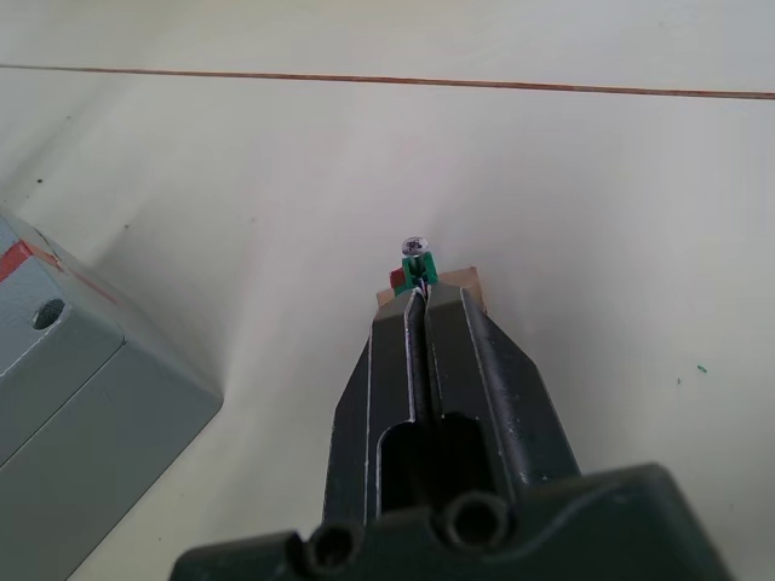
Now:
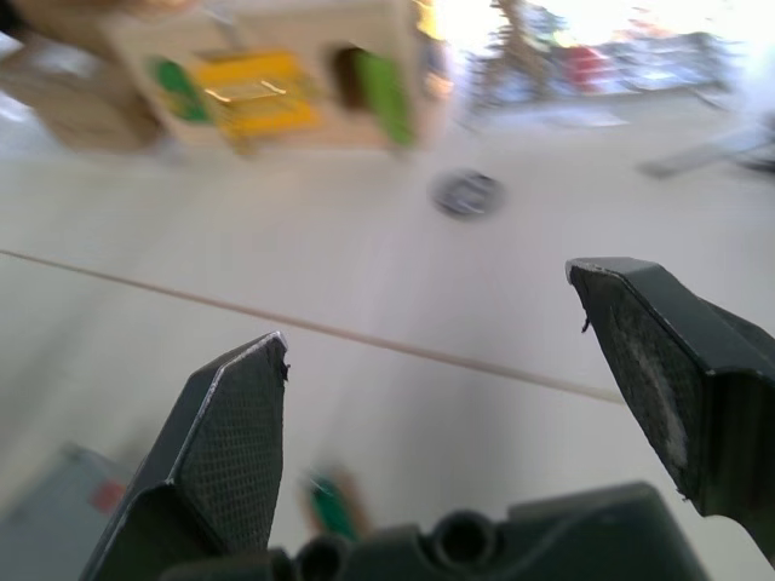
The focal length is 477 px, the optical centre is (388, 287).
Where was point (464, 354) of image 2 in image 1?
out of view
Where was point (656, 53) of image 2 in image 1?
out of view
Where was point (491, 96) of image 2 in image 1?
out of view
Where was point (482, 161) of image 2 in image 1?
out of view
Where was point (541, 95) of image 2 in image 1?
out of view
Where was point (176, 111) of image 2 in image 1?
out of view
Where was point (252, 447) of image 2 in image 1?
on the gripper
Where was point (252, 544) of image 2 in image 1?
on the gripper
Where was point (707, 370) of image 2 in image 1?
on the gripper
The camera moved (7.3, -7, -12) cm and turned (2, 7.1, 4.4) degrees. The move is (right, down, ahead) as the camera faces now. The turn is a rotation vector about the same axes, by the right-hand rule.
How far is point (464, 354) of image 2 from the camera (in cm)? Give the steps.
Same point in image 1: out of view, so can't triangulate
Estimated depth ≈ 27.6 cm
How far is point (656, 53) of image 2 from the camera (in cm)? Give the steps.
Same point in image 1: out of view, so can't triangulate
Estimated depth ≈ 40.2 cm
